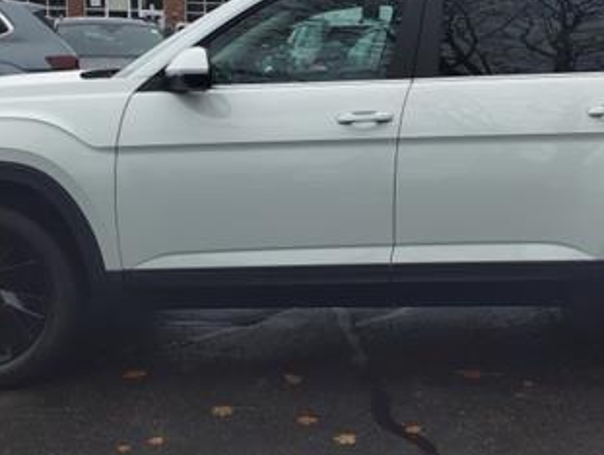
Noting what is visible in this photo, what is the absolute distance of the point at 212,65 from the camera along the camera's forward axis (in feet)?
13.7

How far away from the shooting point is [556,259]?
13.3 ft

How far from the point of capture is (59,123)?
4.14 metres

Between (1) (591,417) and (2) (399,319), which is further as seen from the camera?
(2) (399,319)

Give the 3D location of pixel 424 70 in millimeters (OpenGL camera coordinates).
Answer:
(517, 660, -4045)

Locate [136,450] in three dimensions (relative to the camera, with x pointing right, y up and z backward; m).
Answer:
(-0.62, -0.84, -3.86)

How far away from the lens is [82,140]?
4.12 meters

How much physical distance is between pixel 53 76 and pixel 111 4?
4402 cm

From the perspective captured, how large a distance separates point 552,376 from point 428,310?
1.19 m

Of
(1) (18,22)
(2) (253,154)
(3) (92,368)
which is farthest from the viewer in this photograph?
(1) (18,22)

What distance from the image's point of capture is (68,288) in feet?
14.0

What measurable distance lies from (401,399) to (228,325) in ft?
4.54

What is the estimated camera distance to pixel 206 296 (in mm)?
4221

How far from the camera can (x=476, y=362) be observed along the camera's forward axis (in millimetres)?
4703

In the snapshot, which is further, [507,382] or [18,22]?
[18,22]

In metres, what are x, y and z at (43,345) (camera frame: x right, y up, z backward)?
(-1.10, -0.50, -4.34)

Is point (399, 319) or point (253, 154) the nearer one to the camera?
point (253, 154)

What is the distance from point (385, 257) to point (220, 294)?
0.72 metres

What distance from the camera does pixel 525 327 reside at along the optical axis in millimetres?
5237

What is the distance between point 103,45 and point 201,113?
10.1 meters

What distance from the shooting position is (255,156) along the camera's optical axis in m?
4.03

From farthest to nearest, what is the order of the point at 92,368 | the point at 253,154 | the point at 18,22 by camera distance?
the point at 18,22
the point at 92,368
the point at 253,154

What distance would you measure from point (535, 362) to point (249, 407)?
1428 millimetres
